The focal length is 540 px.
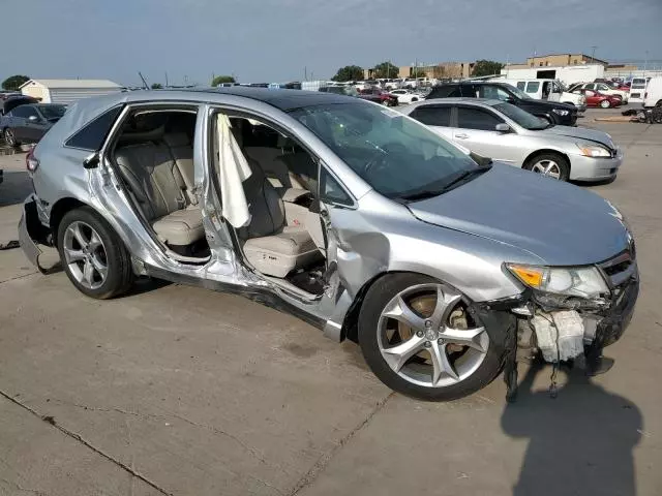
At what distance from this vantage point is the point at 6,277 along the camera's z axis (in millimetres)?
5129

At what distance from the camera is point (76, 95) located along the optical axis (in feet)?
115

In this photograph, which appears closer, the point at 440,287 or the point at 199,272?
the point at 440,287

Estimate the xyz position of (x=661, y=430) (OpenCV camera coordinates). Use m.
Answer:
(1.66, 0.92, 2.71)

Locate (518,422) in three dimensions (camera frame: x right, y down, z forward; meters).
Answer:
(0.97, 0.90, 2.80)

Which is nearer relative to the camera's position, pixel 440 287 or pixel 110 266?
pixel 440 287

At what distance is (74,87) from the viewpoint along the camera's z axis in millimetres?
35812

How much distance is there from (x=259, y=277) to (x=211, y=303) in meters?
0.97

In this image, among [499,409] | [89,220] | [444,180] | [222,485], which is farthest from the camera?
[89,220]

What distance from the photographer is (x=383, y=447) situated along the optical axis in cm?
266

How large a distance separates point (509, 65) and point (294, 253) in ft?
278

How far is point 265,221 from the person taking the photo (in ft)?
13.2

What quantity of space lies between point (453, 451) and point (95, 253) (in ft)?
10.3

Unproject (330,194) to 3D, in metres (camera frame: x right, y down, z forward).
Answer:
(0.00, -0.31, 3.10)

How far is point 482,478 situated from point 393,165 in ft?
6.10

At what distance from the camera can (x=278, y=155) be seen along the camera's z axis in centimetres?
457

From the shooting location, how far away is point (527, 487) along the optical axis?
2.38m

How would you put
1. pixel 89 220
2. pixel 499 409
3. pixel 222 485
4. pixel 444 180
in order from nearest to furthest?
pixel 222 485 < pixel 499 409 < pixel 444 180 < pixel 89 220

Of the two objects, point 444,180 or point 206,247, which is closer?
point 444,180

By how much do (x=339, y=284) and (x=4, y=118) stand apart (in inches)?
717

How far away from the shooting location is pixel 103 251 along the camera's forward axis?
14.1ft

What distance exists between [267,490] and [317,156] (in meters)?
1.80

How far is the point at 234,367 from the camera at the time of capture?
342 cm
